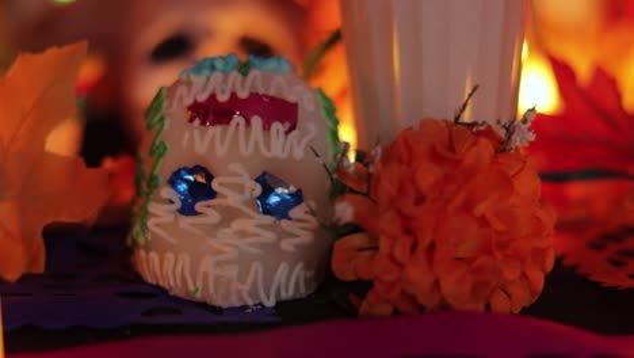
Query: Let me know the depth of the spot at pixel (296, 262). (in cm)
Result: About 35.7 centimetres.
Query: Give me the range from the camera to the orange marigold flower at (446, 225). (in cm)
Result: About 32.7 centimetres.
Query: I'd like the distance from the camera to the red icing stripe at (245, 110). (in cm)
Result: About 35.5 centimetres.
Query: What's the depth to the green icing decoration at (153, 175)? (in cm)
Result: About 36.1 centimetres.
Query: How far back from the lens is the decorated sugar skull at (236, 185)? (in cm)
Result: About 34.9 centimetres.
